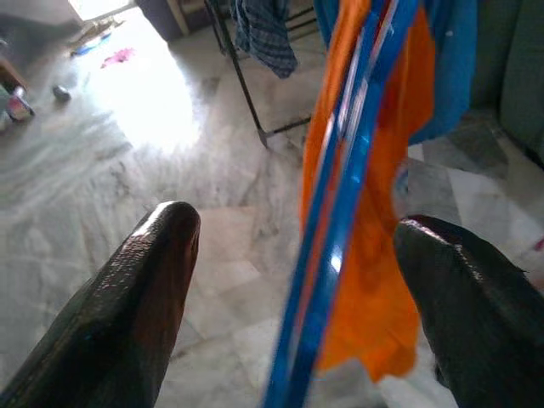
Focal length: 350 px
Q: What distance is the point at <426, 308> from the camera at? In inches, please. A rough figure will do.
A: 3 in or so.
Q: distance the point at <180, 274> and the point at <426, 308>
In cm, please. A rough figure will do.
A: My estimate is 6 cm.
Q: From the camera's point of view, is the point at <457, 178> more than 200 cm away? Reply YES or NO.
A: NO
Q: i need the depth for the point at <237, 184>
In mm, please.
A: About 1200 mm.
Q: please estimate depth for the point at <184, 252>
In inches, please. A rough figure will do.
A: Depth: 3 in.
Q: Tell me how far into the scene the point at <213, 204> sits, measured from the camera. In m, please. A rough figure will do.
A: It's about 1.17 m away.
